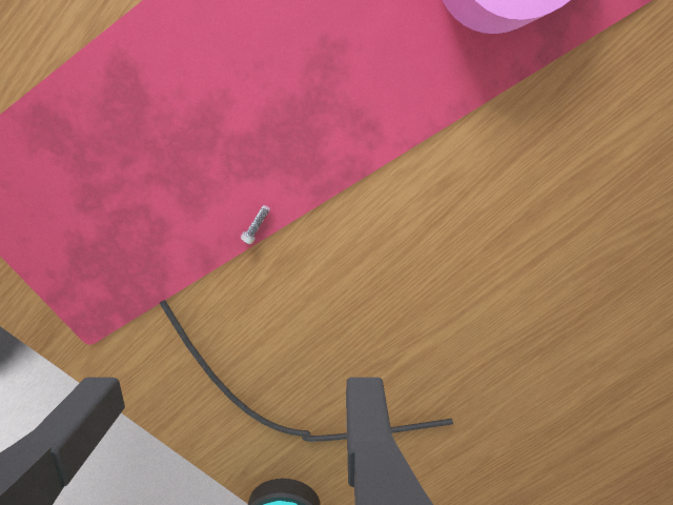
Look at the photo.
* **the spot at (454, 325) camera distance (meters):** 0.398
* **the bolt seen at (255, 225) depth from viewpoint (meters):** 0.350
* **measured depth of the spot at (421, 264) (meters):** 0.376
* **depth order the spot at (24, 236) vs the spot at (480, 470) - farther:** spot at (480, 470)
